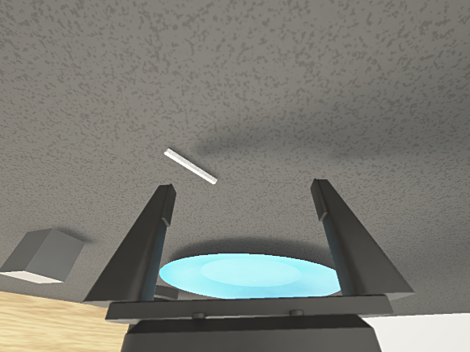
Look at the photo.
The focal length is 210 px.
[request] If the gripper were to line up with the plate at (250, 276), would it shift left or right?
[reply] The plate at (250, 276)? right.
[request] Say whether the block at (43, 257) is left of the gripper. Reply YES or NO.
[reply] YES
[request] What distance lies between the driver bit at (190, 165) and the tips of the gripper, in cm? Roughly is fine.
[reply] The fingertips are 4 cm from the driver bit at (190, 165).
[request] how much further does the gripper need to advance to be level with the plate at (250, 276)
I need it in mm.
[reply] About 9 mm.
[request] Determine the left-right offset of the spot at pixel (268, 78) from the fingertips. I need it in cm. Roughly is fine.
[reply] That's 1 cm to the right.
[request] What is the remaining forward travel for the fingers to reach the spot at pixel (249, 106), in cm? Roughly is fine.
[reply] About 2 cm along the axis.
